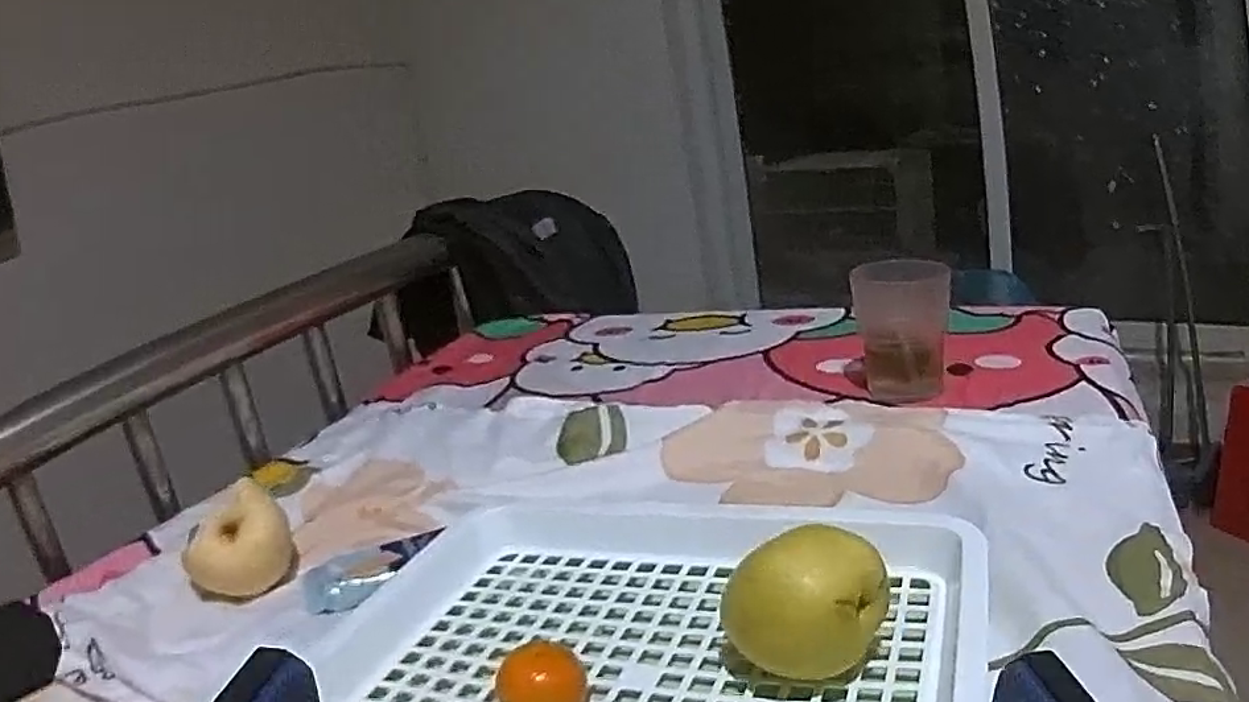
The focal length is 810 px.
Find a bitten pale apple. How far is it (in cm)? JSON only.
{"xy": [239, 552], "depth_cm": 48.9}
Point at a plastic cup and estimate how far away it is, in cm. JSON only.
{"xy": [899, 330], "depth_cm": 65.1}
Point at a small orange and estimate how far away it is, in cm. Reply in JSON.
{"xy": [543, 684], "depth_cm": 33.6}
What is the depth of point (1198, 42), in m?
1.499
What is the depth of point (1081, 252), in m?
1.858
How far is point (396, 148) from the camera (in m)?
2.370
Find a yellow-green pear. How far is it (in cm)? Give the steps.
Location: (803, 601)
Edge pixels: (729, 577), (879, 634)
Span in the image = √((879 - 729)² + (634 - 577)²) = 160 px
True span ≈ 7.1 cm
Distance from the camera = focal length × true span / span in the image = 810 × 7.1 / 160 = 35.9 cm
